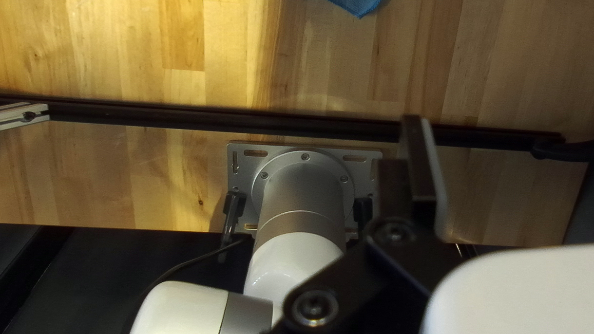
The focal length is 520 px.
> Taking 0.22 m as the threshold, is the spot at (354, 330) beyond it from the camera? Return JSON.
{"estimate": false}
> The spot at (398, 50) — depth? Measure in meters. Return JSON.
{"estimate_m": 0.561}
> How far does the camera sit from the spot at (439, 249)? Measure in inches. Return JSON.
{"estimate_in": 3.8}
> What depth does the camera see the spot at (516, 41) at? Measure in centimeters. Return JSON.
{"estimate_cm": 55.3}
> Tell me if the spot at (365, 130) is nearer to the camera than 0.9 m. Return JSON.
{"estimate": true}
